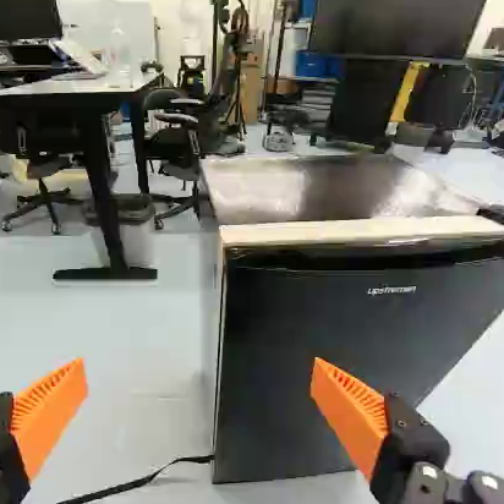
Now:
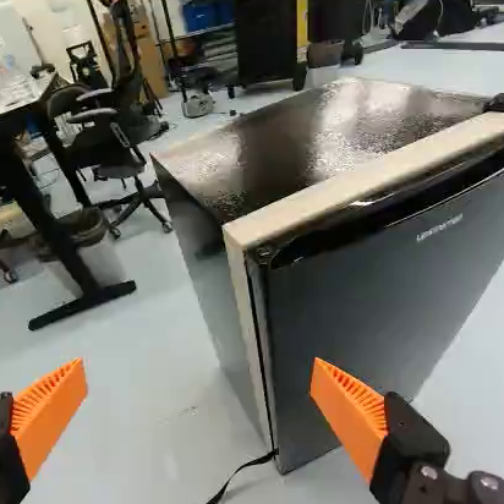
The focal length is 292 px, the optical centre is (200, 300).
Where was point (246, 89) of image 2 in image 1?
[327, 142]
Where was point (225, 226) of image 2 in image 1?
[220, 227]
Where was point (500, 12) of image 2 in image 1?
out of view
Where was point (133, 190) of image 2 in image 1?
[189, 193]
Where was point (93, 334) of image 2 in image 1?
[104, 302]
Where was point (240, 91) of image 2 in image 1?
[321, 141]
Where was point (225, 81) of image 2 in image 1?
[312, 128]
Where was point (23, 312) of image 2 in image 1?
[54, 262]
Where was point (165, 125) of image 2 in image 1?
[242, 149]
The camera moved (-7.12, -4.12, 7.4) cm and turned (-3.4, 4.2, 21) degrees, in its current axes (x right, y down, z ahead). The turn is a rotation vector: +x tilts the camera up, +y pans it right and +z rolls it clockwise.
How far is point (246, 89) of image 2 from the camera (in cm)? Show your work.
In image 1: (327, 142)
Lens distortion: small
Corrected for the turn = (327, 142) rotated by (3.4, -4.2, -21) degrees = (239, 91)
Disparity in x = 239 − 246 = -7 px, too small to triangulate
Estimated depth ≈ 382.8 cm
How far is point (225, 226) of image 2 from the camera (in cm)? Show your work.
In image 1: (220, 227)
Lens distortion: small
Corrected for the turn = (220, 227) rotated by (3.4, -4.2, -21) degrees = (168, 210)
Disparity in x = 168 − 225 = -57 px
Pixels from centre = 168 − 200 = -32 px
Depth = (focal length × move right − pixels from centre × move ahead) / disparity = (292 × (-7.12) − (-32) × 7.4) / (-57) = (-2079.04 − (-236.8)) / (-57) = -1842.24 / (-57) = 32.3 cm
